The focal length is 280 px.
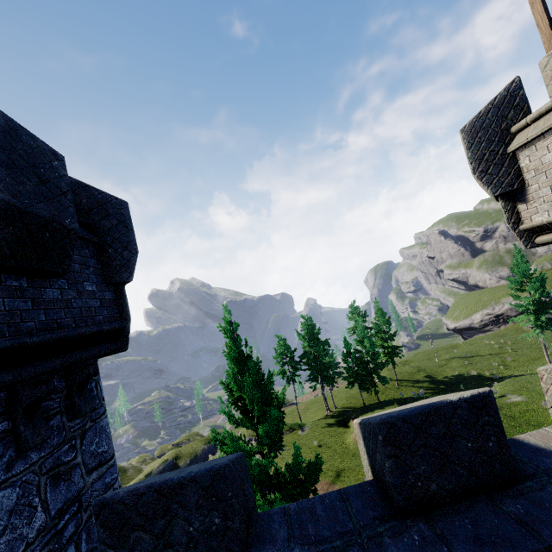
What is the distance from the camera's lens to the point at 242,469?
360cm

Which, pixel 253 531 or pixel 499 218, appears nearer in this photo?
pixel 253 531

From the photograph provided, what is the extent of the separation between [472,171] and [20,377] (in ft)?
29.7

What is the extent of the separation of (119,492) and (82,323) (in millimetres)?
2668

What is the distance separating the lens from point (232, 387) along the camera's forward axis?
9.84 m

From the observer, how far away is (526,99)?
19.0 ft

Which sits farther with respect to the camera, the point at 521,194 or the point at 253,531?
the point at 521,194

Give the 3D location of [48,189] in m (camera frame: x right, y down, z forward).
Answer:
(-2.98, -1.14, 3.62)

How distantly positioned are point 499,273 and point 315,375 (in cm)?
6297

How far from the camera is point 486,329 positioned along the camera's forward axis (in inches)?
2394

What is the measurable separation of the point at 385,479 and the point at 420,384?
147 ft

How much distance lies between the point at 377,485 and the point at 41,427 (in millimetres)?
4380

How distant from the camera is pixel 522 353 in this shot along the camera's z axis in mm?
42000

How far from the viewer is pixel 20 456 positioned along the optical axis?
3.45 m

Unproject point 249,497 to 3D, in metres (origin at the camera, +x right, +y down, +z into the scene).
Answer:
(-0.34, 2.89, 3.60)

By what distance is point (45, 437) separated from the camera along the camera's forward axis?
3629 mm

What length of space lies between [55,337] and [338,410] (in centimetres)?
3909

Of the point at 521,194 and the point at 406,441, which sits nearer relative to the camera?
the point at 406,441

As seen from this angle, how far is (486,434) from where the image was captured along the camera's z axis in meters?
2.96

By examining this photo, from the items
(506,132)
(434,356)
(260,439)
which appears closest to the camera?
(506,132)

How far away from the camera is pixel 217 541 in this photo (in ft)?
9.01

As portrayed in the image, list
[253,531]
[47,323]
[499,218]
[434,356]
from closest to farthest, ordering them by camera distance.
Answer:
[253,531]
[47,323]
[434,356]
[499,218]

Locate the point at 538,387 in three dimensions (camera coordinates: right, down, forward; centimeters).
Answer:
(2696, 1146, 2833)
